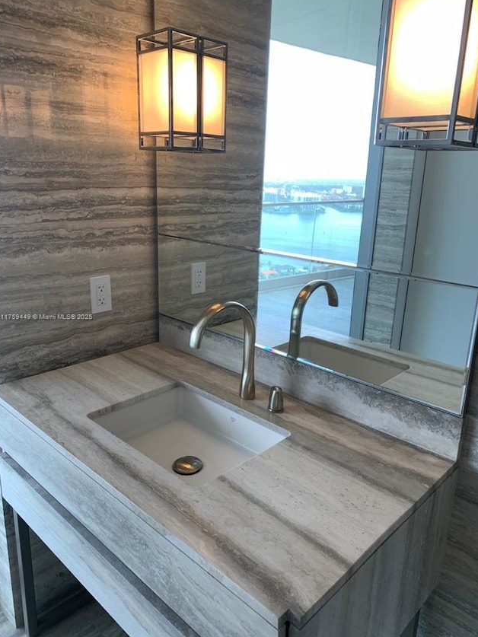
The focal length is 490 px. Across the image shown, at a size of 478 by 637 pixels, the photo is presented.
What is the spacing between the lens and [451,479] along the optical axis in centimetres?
111

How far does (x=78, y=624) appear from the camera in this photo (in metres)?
1.76

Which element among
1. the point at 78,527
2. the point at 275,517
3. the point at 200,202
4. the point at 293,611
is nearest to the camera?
the point at 293,611

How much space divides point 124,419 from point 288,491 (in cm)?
61

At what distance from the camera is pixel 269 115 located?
1604mm

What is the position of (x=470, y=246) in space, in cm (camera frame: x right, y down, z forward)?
(50, -15, 106)

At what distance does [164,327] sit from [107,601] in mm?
949

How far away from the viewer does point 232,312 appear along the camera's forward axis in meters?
1.67

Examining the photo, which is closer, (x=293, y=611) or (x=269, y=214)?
(x=293, y=611)

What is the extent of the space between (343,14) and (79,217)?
3.14 feet

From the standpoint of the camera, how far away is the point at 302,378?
1.40 m

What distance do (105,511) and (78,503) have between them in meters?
0.14

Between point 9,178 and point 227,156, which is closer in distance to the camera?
point 9,178

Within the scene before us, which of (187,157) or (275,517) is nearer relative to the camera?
(275,517)

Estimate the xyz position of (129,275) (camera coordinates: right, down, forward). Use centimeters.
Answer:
(-39, -15, 175)

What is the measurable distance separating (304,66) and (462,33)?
756 millimetres

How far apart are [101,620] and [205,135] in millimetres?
1712

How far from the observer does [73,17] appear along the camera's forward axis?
1418 mm

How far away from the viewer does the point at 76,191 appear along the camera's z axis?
5.03 ft

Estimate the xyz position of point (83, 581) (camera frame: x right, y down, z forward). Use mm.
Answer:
(-384, 650, 1216)

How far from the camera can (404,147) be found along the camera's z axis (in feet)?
3.20

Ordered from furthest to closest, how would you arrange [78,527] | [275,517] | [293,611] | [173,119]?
[173,119]
[78,527]
[275,517]
[293,611]

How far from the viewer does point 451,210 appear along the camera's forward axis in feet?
3.56
